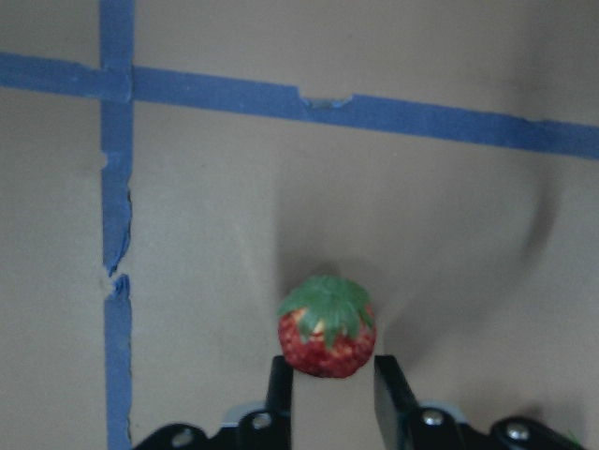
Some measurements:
Operator: need the TCP aimed at the small red strawberry, camera frame up or down?
Robot: Up
Operator: Estimate the camera's range to the small red strawberry. A rough figure will do.
Robot: ~14 centimetres
